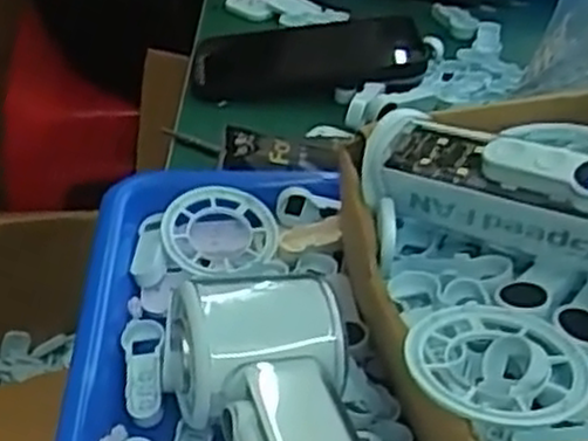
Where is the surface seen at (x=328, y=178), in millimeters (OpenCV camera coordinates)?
(17, -21, 457)

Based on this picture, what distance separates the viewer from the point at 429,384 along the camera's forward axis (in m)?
0.279

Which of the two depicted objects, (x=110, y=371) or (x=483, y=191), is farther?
(x=110, y=371)

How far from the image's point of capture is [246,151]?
47.5 centimetres

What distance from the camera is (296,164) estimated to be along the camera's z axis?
465 mm

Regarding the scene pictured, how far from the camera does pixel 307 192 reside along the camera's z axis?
45.5 centimetres

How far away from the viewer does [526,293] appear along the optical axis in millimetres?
319

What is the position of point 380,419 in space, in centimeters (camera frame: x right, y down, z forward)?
(3.4, 8.0, 35.2)

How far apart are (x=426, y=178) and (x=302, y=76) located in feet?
0.879

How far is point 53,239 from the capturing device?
0.828 m

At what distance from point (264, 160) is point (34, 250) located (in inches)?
16.98

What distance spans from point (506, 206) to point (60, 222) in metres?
0.588

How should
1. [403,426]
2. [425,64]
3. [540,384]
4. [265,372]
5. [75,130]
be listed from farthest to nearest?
1. [75,130]
2. [425,64]
3. [403,426]
4. [265,372]
5. [540,384]

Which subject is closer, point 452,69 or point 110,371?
point 110,371

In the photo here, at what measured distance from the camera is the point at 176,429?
34.3 centimetres

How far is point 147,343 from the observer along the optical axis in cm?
38.1

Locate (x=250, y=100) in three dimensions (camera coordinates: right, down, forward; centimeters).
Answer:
(-3.0, -7.8, 59.0)

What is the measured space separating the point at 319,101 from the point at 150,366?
0.253m

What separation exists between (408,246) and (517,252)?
0.054 metres

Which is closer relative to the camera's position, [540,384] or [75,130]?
[540,384]

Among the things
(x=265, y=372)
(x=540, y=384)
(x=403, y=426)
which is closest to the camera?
(x=540, y=384)

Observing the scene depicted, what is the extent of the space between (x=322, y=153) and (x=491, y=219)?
0.527 ft

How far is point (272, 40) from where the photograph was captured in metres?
0.643
